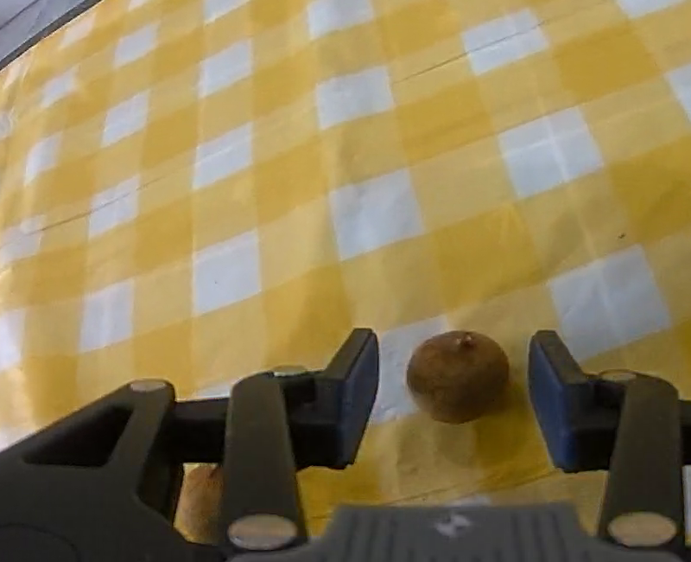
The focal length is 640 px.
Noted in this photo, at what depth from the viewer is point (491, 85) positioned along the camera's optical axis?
21.1 cm

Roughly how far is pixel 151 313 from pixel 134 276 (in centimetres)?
2.2

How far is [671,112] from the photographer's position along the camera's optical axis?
6.96 inches

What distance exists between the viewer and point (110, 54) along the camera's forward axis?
33.6 centimetres

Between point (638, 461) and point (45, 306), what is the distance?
256 mm

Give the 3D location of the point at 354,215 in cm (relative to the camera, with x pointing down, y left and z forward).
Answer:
(-2.1, -0.3, 21.3)

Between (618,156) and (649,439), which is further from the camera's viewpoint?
(618,156)

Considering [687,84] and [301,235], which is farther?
[301,235]

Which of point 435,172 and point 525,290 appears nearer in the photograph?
point 525,290

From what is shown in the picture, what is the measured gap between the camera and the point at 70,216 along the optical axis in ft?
0.94

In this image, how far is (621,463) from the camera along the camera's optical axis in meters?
0.07

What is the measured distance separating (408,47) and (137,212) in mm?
131

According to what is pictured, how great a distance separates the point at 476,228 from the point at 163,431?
0.13 m

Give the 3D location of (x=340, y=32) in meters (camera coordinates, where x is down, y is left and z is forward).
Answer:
(-0.102, 0.004, 0.256)

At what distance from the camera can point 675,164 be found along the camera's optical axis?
0.559 ft

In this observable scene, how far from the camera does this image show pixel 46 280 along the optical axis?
27.0cm

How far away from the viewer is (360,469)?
6.98 inches
